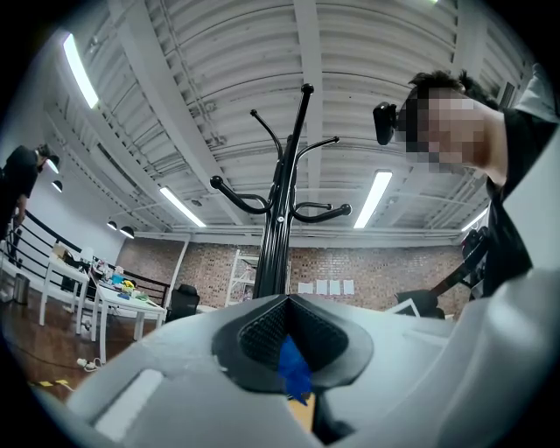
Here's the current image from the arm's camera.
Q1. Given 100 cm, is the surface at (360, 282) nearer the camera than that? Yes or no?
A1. no

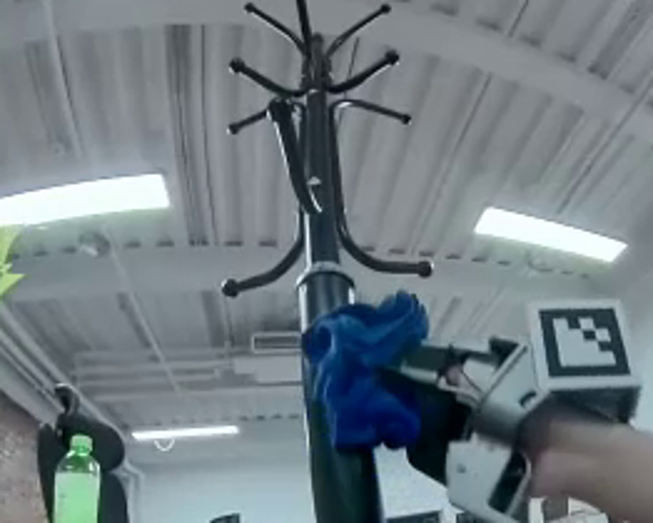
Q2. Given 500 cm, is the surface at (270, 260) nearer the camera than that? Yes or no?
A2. yes

